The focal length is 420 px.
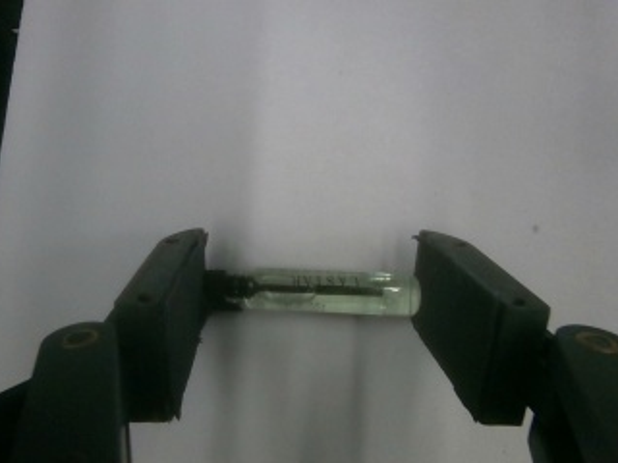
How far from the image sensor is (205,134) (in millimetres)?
112

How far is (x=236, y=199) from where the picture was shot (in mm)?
111

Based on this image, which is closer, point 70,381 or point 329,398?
point 70,381

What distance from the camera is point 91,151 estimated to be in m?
0.11

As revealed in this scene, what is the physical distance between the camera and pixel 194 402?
0.10 metres

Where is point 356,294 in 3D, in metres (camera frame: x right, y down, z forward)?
(0.010, 0.013, 0.088)

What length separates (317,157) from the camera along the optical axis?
113 mm

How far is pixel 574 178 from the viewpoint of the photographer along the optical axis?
11.7 centimetres

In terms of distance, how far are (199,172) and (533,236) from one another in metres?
0.09

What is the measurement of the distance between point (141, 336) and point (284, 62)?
8.4cm

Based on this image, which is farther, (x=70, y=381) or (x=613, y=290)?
(x=613, y=290)

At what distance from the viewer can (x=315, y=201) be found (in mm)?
112

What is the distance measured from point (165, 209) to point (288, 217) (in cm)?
3.3

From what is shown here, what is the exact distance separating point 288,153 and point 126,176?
1.74 inches

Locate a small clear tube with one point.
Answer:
(311, 290)

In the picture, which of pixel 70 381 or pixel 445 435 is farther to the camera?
pixel 445 435

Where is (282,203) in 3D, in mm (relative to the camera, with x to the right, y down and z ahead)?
(-7, -7, 111)

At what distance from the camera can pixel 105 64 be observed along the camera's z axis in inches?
4.39
